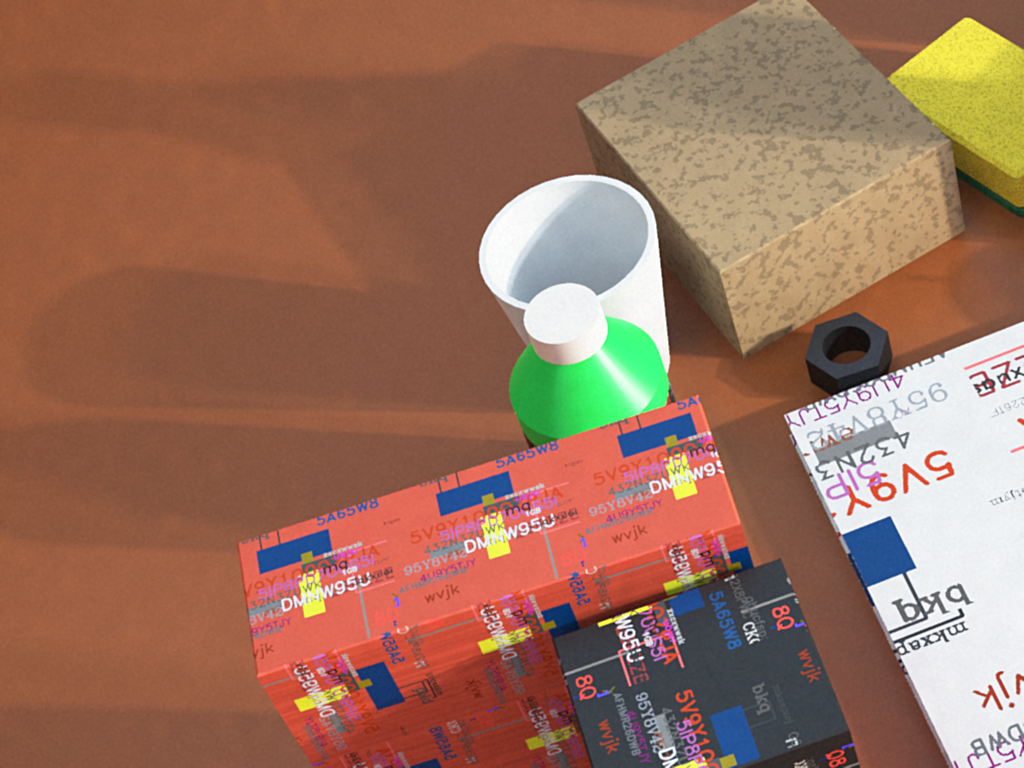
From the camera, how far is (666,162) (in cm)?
105.2

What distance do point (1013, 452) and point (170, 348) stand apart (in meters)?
0.41

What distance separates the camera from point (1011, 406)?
38.51 inches

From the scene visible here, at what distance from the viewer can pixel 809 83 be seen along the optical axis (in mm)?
1060

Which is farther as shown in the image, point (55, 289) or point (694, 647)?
point (55, 289)

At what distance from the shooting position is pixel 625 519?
74.6 centimetres

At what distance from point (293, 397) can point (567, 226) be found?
0.521ft

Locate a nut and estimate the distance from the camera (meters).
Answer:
(846, 340), 1.031 meters

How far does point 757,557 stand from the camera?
98.2 centimetres

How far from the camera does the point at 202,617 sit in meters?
1.03

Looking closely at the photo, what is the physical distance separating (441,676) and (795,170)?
0.35m

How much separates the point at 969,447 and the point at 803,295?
111mm

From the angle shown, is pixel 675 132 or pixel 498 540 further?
pixel 675 132

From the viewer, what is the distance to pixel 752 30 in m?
1.09

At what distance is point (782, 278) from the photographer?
102.5cm

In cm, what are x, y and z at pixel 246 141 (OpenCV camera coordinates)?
(-13.6, -12.4, 122.1)

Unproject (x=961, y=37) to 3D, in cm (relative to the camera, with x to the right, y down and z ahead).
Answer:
(20.7, -16.0, 109.7)

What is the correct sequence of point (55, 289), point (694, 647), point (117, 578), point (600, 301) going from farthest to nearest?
1. point (55, 289)
2. point (117, 578)
3. point (600, 301)
4. point (694, 647)
